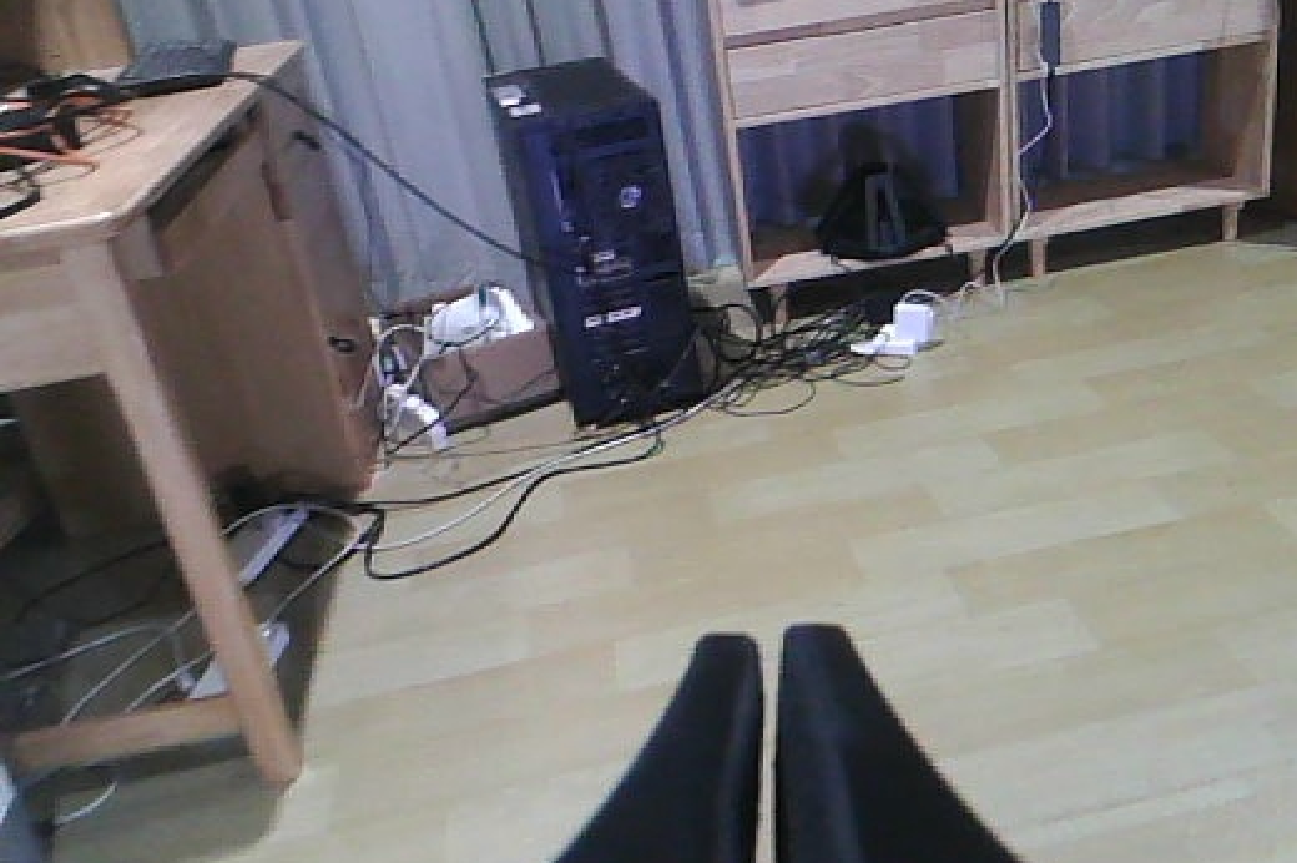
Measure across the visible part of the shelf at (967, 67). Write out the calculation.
Physical size ≈ 117.4 cm
Endpoints: (721, 79), (1275, 53)
Apparent size = √((1275 − 721)² + (79 − 53)²) = 555 px
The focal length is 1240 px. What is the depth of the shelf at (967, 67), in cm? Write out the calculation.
Depth = focal length × physical size / apparent size = 1240 × 117.4 / 555 = 262.3 cm
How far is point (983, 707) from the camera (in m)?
1.491
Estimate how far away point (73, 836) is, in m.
1.487
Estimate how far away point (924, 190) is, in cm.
289.3
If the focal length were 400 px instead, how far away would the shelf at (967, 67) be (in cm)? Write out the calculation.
Depth = focal length × physical size / apparent size = 400 × 117.4 / 555 = 84.6 cm
